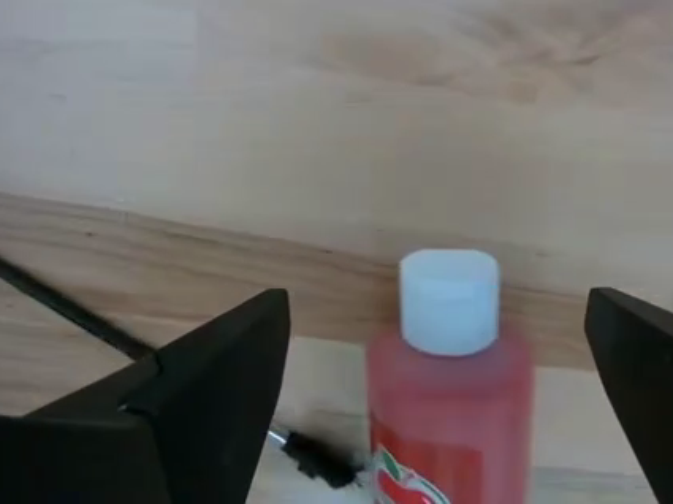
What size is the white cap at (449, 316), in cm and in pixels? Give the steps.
Real size ≈ 2.9 cm
Endpoints: (449, 249), (449, 355)
Size in pixels = 355 - 249 = 106 px
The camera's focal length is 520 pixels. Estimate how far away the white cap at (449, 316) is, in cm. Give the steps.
Depth = focal length × real size / size in pixels = 520 × 2.9 / 106 = 14.2 cm
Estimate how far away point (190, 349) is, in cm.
7.5
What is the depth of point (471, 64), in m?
0.15
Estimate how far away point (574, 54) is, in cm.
15.0
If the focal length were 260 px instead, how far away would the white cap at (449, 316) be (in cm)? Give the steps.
Depth = focal length × real size / size in pixels = 260 × 2.9 / 106 = 7.1 cm
